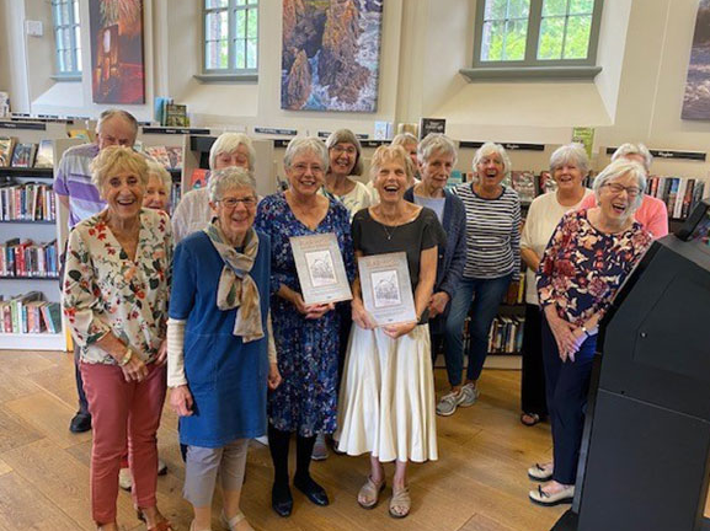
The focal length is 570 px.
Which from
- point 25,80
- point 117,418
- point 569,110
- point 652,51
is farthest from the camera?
point 25,80

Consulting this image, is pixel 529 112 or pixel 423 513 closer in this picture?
pixel 423 513

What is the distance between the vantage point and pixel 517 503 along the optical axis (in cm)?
258

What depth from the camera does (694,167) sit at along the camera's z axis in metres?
3.91

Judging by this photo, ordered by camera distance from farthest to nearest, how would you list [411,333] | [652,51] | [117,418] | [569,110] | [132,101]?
[132,101] → [569,110] → [652,51] → [411,333] → [117,418]

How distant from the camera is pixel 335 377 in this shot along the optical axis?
2.31 metres

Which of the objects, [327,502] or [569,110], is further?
[569,110]

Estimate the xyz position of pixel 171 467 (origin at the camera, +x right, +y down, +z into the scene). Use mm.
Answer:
(-884, 975, 2718)

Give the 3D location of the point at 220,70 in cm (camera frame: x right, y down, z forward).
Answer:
(-186, -271, 783)

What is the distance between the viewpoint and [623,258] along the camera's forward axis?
2191mm

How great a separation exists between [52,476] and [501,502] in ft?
6.71

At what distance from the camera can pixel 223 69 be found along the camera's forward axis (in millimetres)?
7815

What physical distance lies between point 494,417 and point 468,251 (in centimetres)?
101

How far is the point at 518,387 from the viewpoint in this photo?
151 inches

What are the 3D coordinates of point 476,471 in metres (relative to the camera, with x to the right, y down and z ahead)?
(0.60, 1.02, 2.83)

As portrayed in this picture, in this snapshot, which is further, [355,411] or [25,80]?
[25,80]

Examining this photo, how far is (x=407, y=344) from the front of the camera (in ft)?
7.58

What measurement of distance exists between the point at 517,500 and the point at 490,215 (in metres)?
1.49

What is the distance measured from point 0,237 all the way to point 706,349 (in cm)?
428

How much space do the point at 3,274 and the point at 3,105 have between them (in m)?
7.56

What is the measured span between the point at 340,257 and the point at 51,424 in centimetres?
197

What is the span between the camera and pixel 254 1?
7357 millimetres

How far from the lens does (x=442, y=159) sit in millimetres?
2852
